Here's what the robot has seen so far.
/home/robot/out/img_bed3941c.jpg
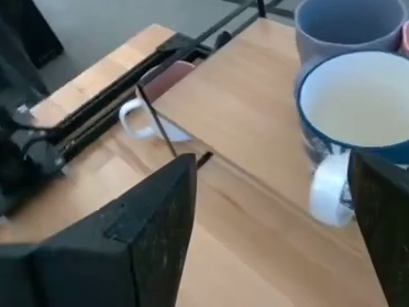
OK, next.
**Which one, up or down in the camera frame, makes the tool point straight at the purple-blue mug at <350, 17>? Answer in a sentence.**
To aim directly at the purple-blue mug at <350, 17>, the end effector must shift, in its own camera frame, up.

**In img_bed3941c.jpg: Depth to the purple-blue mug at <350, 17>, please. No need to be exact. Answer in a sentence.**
The scene depth at the purple-blue mug at <350, 17> is 323 mm.

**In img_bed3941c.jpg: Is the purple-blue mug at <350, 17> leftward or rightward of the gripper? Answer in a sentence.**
The lateral correction needed for the purple-blue mug at <350, 17> is to the right.

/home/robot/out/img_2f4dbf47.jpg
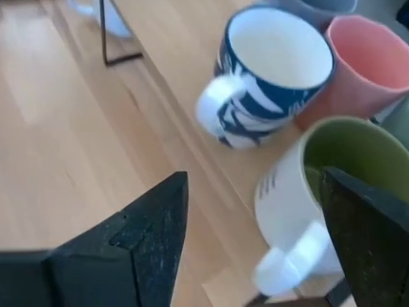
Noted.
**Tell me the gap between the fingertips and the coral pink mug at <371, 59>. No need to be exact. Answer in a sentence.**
The coral pink mug at <371, 59> sits 238 mm from the gripper's fingertips.

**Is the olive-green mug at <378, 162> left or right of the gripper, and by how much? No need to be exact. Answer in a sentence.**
Seen from the wrist camera, the olive-green mug at <378, 162> is offset from the fingertips by 107 mm to the right.

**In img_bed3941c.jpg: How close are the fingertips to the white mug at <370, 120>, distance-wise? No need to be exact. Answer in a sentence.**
From the end effector fingertips to the white mug at <370, 120> it is 111 mm.

